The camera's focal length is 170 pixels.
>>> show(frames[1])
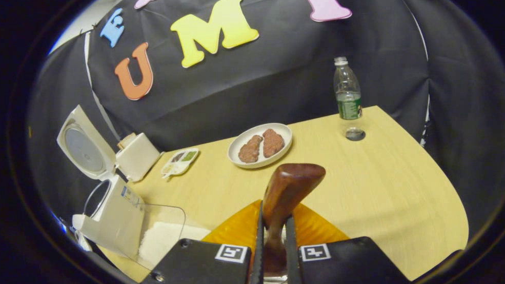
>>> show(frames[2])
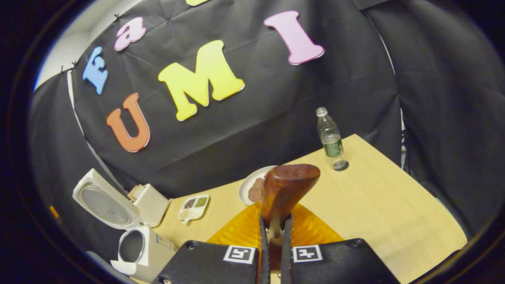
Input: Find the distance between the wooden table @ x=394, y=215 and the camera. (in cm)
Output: Roughly 22.4 cm.
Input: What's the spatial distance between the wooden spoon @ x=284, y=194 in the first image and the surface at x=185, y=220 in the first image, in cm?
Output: Roughly 34.4 cm.
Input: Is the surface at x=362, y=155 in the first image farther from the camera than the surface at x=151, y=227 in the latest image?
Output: Nope.
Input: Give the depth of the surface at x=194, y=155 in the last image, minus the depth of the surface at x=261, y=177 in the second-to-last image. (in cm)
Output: 38.6 cm.
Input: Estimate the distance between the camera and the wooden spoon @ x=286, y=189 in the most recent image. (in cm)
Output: Roughly 8.5 cm.
